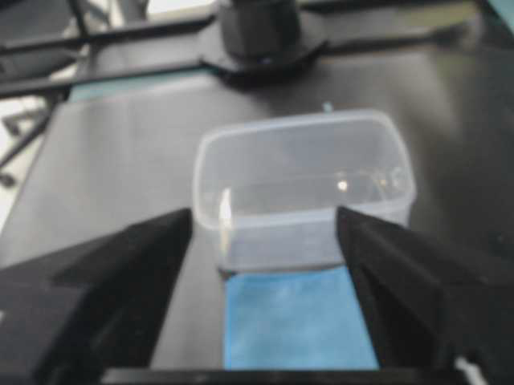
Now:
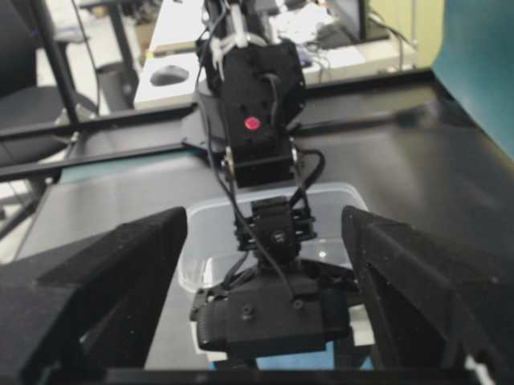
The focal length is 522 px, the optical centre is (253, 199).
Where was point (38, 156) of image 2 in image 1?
[48, 70]
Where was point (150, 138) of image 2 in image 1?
[165, 54]
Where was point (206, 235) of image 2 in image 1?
[224, 164]
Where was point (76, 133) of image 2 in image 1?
[87, 46]
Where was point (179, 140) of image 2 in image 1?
[196, 57]
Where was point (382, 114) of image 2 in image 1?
[419, 31]
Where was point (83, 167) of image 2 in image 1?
[95, 84]
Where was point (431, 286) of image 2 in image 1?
on the gripper
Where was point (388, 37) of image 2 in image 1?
out of view
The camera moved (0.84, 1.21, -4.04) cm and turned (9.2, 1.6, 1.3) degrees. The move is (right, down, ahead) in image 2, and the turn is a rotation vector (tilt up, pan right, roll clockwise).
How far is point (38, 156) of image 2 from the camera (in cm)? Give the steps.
In image 1: (48, 70)
Lens distortion: small
Corrected for the turn = (48, 70) rotated by (-9.2, -1.6, -1.3) degrees = (35, 160)
Parallax in y = 160 - 156 = 4 px, too small to triangulate
Estimated depth ≈ 125.9 cm
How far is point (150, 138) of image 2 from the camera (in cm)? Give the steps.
In image 1: (165, 54)
Lens distortion: small
Corrected for the turn = (165, 54) rotated by (-9.2, -1.6, -1.3) degrees = (151, 143)
Parallax in y = 143 - 138 = 5 px, too small to triangulate
Estimated depth ≈ 88.1 cm
